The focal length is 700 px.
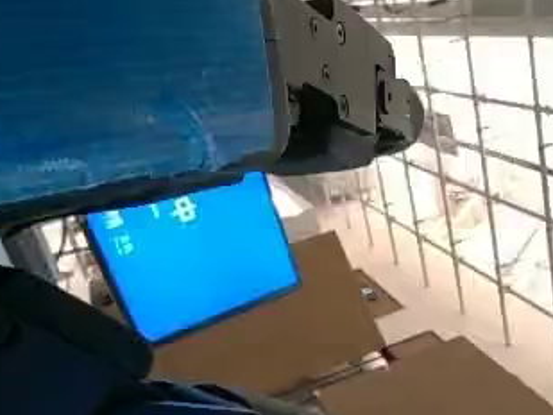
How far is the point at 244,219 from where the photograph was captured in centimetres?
131.5

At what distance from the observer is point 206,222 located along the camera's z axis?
4.255 ft

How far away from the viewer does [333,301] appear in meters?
3.91

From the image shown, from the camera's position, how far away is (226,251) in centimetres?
131.3
